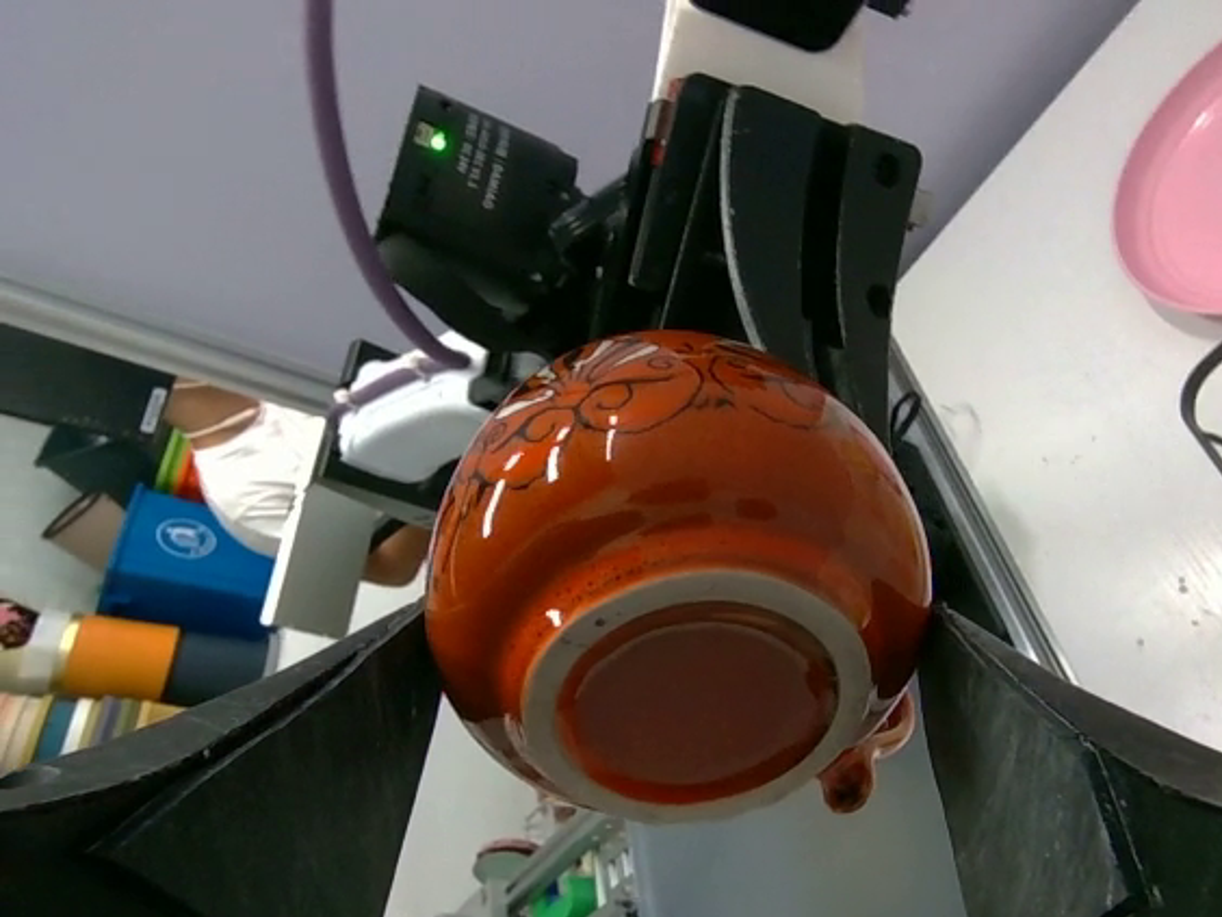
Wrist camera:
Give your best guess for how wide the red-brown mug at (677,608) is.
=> Approximately 0.08 m
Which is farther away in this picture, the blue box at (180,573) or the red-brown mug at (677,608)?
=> The blue box
